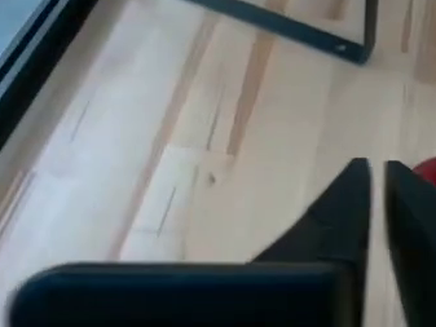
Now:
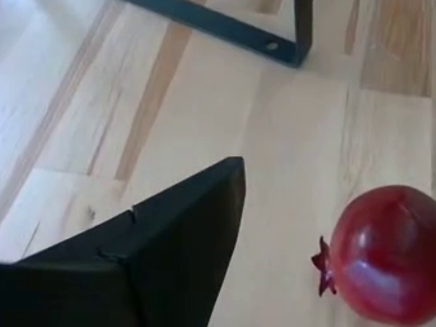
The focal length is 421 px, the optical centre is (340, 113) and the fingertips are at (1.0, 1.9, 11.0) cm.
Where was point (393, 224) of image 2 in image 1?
out of view
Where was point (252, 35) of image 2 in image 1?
[324, 39]
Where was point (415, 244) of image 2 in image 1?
out of view
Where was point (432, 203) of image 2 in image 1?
out of view
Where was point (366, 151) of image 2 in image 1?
[422, 132]
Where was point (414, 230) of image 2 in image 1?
out of view
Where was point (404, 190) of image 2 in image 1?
out of view
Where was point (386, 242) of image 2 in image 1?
out of view
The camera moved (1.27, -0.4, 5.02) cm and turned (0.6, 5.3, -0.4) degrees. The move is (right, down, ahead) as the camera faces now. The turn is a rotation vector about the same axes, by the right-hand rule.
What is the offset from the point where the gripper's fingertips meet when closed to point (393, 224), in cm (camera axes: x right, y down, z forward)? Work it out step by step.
Same point in image 1: out of view, so can't triangulate
Depth ≈ 13.8 cm
Right of the camera = (x - centre x) · depth / focal length = (393 - 340) · 13.8 / 421 = 1.7 cm
Down from the camera = (y - centre y) · depth / focal length = (224 - 113) · 13.8 / 421 = 3.6 cm
Offset = (right, down, depth) - fingertips = (1.7, 3.6, 13.8) - (1.0, 1.9, 11.0) = (0.7, 1.7, 2.8) cm
Between the fingers? no
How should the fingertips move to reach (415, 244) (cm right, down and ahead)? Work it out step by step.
Same point in image 1: out of view, so can't triangulate
Depth ≈ 13.6 cm
Right of the camera = (x - centre x) · depth / focal length = (415 - 340) · 13.6 / 421 = 2.4 cm
Down from the camera = (y - centre y) · depth / focal length = (244 - 113) · 13.6 / 421 = 4.2 cm
Offset = (right, down, depth) - fingertips = (2.4, 4.2, 13.6) - (1.0, 1.9, 11.0) = (1.4, 2.3, 2.6) cm
Between the fingers? no
